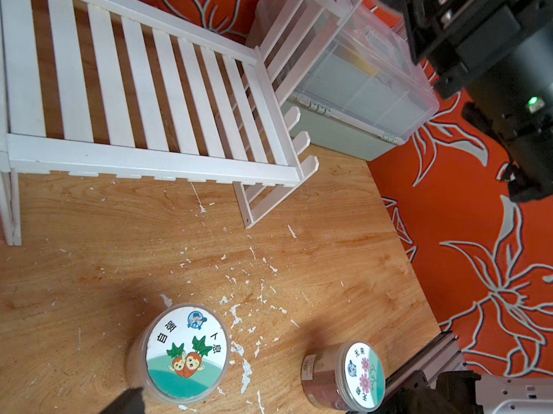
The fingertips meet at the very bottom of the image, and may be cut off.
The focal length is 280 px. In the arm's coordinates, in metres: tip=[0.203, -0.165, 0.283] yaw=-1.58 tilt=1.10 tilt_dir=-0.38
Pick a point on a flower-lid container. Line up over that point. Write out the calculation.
Flower-lid container: pixel (362, 374)
Where the gripper would land: (123, 407)
Gap right in the picture: about 0.268 m
Gap up in the picture: about 0.036 m
Picture right, in the arm's axes = (cos(yaw), sin(yaw)) = (cos(-1.58), sin(-1.58)) = (-0.009, -1.000)
Picture up, in the arm's axes = (-sin(yaw), cos(yaw)) = (1.000, -0.009)
Move = gap right * picture right + gap up * picture up = 0.268 * (-0.009, -1.000) + 0.036 * (1.000, -0.009) = (0.034, -0.268) m
Goal = tip + move = (0.203, -0.165) + (0.034, -0.268) = (0.237, -0.433) m
Distance to move = sqrt(0.034^2 + (-0.268)^2) = 0.270 m
Lined up before moving (within 0.02 m)? 0.270 >= 0.02, so no
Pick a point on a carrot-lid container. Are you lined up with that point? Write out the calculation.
Carrot-lid container: pixel (186, 352)
Where the gripper would land: (123, 407)
Gap right in the picture: about 0.029 m
Gap up in the picture: about 0.040 m
Picture right, in the arm's axes = (cos(yaw), sin(yaw)) = (cos(-1.58), sin(-1.58)) = (-0.009, -1.000)
Picture up, in the arm's axes = (-sin(yaw), cos(yaw)) = (1.000, -0.009)
Move = gap right * picture right + gap up * picture up = 0.029 * (-0.009, -1.000) + 0.040 * (1.000, -0.009) = (0.040, -0.029) m
Goal = tip + move = (0.203, -0.165) + (0.040, -0.029) = (0.243, -0.194) m
Distance to move = sqrt(0.040^2 + (-0.029)^2) = 0.049 m
Lined up (within 0.02 m)? 0.049 >= 0.02, so no
